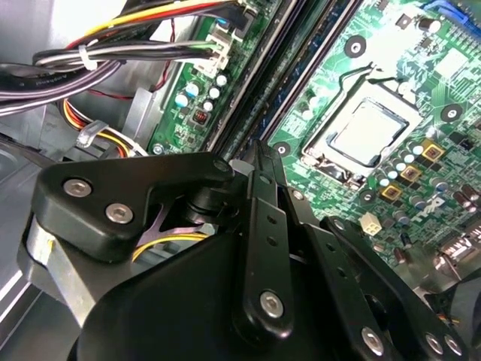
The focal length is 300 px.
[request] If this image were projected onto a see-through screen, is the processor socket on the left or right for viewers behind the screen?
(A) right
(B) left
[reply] B
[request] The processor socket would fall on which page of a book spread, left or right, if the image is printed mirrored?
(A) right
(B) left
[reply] B
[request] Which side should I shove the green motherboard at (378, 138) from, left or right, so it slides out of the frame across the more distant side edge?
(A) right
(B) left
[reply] A
